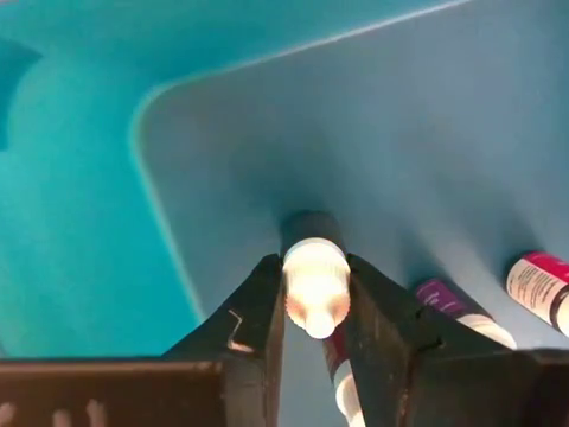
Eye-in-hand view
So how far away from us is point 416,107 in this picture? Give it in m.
Its depth is about 0.115 metres.
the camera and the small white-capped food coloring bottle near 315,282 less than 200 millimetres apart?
Yes
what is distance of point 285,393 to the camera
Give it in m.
Roughly 0.140 metres.
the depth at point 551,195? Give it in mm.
126 millimetres from the camera.
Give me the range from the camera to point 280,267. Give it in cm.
Somewhere near 9.8 centimetres.
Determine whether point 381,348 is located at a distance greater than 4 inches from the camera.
No
